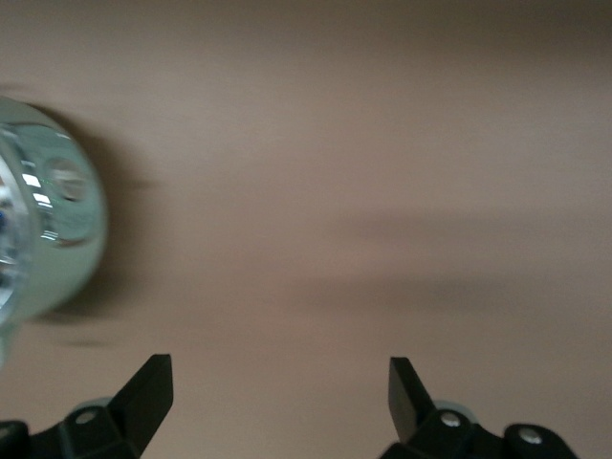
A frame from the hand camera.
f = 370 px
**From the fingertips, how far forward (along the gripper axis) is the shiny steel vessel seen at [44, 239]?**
18.2 cm.

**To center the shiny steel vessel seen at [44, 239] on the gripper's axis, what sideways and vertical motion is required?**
23.2 cm to the left, then 3.1 cm up.

